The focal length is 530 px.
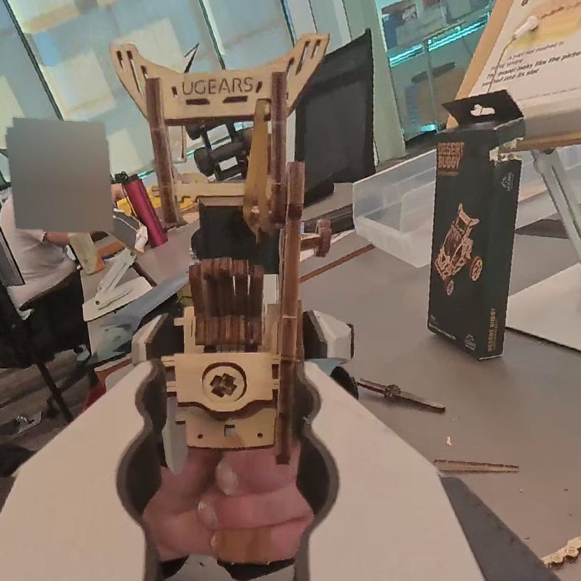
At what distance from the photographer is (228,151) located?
136.0 cm

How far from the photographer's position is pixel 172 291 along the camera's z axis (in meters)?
0.943

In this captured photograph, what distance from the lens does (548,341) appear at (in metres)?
0.493

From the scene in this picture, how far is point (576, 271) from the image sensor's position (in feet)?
1.962

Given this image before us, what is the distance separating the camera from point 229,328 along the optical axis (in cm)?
15.0

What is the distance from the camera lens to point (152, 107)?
15.0 cm

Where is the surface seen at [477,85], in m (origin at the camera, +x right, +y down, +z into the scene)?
(0.162, -0.170, 0.566)

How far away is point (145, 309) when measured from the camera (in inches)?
35.54

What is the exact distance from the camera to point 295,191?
150 millimetres

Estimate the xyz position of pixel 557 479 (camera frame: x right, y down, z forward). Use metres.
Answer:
(0.164, 0.121, 0.334)

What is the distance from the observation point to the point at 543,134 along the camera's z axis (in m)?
0.475
